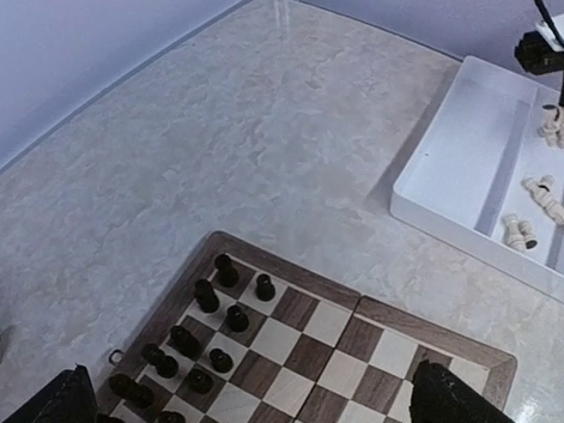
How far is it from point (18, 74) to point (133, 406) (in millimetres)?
445

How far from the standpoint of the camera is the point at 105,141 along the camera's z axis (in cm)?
49.9

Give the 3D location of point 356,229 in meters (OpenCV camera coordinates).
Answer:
(0.071, 0.017, 0.402)

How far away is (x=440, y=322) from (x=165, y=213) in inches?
11.29

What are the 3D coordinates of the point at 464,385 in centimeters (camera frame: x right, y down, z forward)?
(4.0, 3.8, 8.2)

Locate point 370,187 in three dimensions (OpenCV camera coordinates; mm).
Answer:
(91, -24, 430)

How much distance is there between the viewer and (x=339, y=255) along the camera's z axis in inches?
15.25

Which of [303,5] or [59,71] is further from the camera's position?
[303,5]

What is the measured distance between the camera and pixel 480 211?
15.72 inches

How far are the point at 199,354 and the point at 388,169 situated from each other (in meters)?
0.267

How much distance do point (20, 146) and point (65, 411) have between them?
57.1cm

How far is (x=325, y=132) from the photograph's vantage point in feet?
1.575

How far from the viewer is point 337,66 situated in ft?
1.808

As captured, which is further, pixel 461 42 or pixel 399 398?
pixel 461 42

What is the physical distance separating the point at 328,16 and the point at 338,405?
22.64 inches

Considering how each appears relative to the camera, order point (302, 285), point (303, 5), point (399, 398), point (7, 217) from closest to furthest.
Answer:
point (399, 398)
point (302, 285)
point (7, 217)
point (303, 5)

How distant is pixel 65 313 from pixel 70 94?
0.346 m

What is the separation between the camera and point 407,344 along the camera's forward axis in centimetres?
30.8

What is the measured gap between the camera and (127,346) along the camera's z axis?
345mm

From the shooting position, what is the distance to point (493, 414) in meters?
0.070

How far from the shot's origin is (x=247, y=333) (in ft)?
1.061

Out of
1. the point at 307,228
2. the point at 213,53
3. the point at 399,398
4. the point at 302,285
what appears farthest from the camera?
the point at 213,53

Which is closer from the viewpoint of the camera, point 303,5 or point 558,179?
point 558,179
